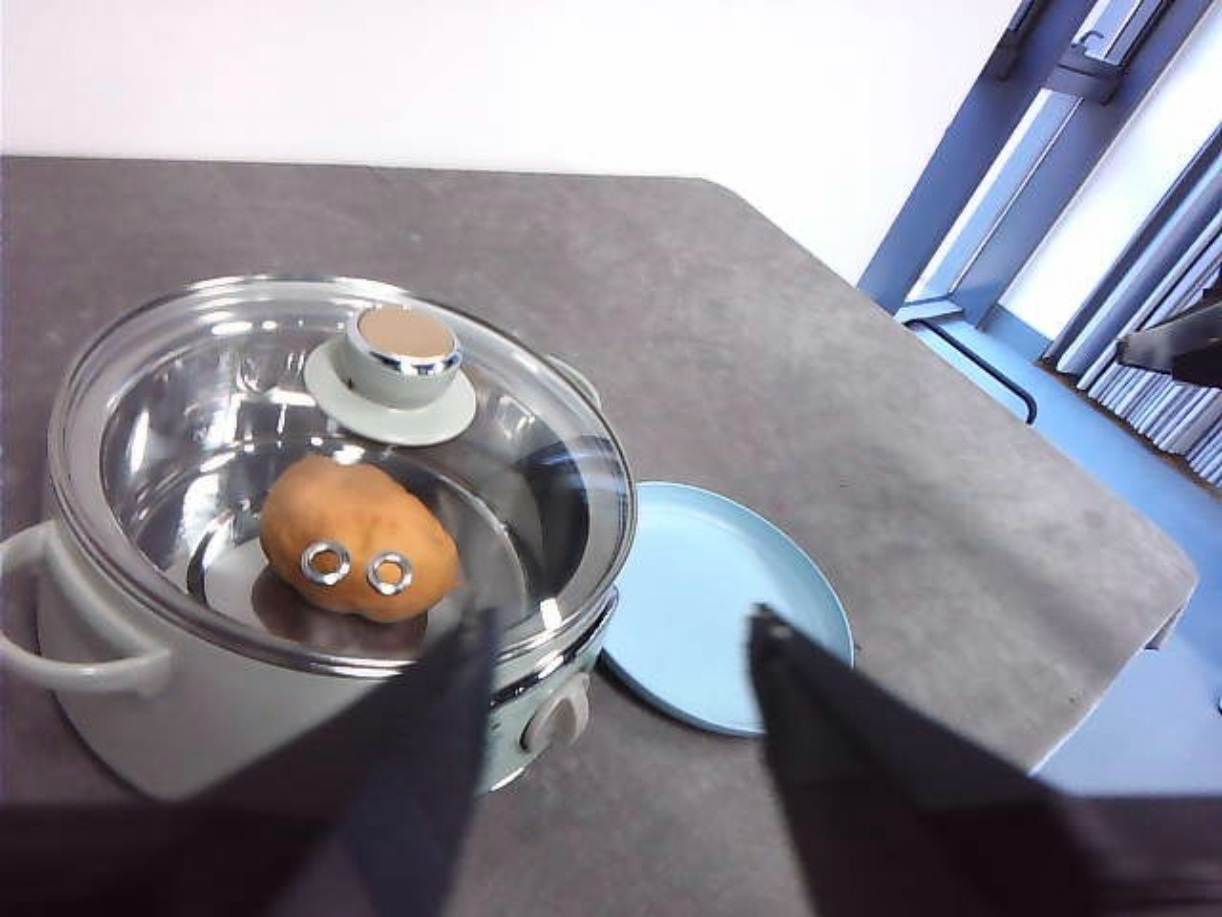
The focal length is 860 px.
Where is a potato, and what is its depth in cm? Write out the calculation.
Location: (359, 541)
Endpoints: (276, 481), (436, 605)
Size in the image = sqrt((436 - 276)^2 + (605 - 481)^2) = 202 px
Actual size ≈ 9.2 cm
Depth = focal length * actual size / size in the image = 860 * 9.2 / 202 = 39.2 cm
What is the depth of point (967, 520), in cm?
78.1
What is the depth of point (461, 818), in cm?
11.2
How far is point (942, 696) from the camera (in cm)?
59.8
